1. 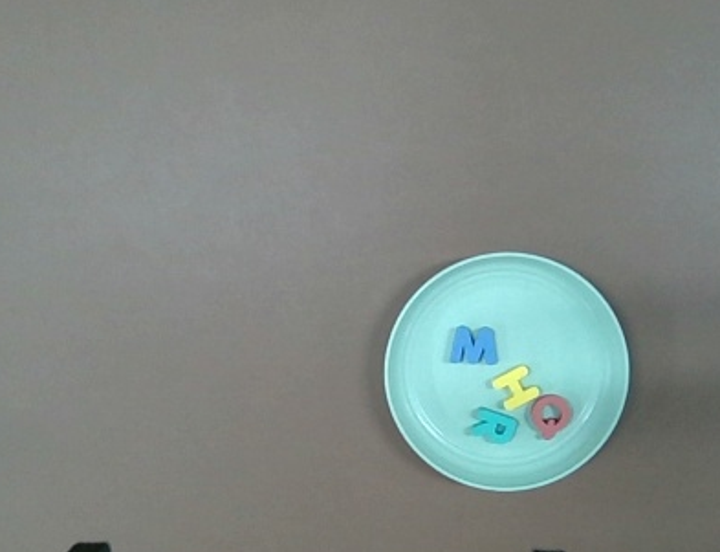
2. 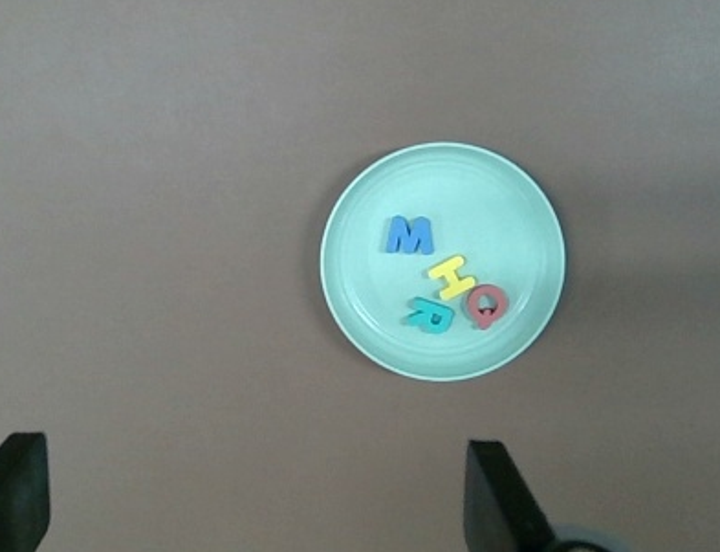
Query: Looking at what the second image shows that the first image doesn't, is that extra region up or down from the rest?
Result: Down.
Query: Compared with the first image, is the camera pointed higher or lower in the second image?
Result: Lower.
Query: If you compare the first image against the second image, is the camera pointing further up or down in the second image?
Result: Down.
